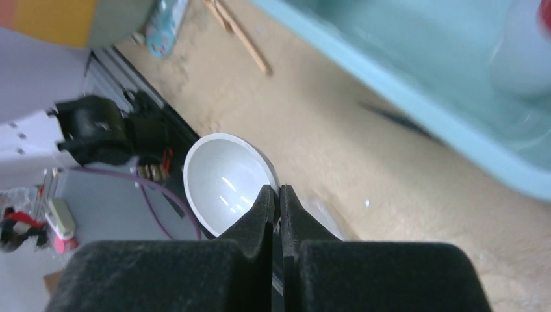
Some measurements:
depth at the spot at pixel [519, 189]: 12 cm
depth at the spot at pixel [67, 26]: 39 cm
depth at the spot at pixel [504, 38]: 21 cm
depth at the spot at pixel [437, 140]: 26 cm
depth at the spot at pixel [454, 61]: 25 cm
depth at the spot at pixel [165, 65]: 47 cm
